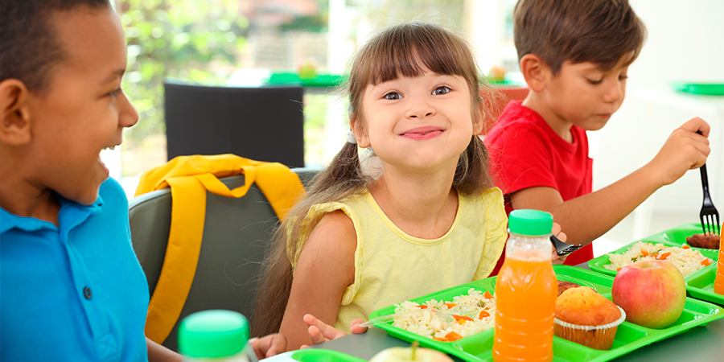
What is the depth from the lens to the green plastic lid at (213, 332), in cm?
40.8
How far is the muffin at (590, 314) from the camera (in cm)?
77.0
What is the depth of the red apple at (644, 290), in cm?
82.5
